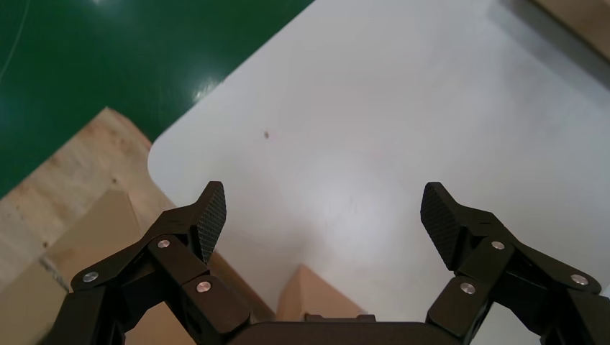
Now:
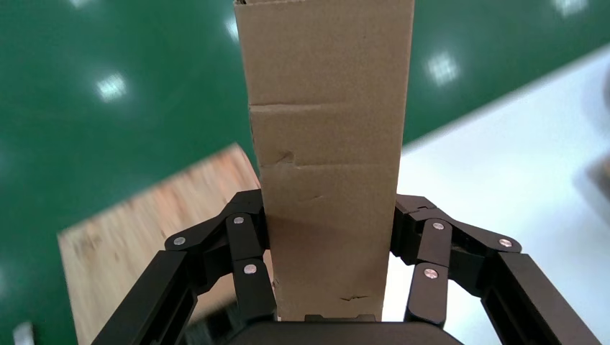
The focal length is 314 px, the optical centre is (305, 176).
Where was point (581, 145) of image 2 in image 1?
out of view
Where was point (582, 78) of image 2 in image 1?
out of view
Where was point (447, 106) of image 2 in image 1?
out of view
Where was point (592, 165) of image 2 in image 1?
out of view
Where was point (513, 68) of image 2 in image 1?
out of view
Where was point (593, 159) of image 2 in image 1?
out of view
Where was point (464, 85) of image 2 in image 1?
out of view
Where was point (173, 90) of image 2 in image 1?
out of view
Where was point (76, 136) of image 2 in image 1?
out of view
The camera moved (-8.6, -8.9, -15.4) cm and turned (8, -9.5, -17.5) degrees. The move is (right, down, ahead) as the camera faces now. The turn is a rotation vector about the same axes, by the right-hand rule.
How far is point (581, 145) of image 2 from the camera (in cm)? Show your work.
Match in image 1: out of view, so can't triangulate
Depth ≈ 58.2 cm
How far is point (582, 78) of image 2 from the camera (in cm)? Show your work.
Match in image 1: out of view, so can't triangulate
Depth ≈ 61.3 cm
